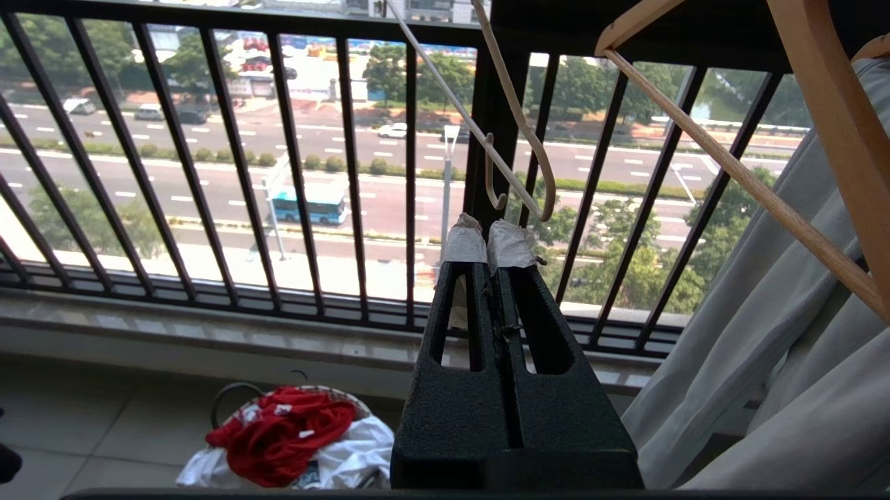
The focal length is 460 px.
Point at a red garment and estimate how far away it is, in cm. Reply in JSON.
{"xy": [270, 453], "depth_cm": 90.4}
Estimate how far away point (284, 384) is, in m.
1.372
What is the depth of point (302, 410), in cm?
96.6
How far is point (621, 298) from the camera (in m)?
1.190
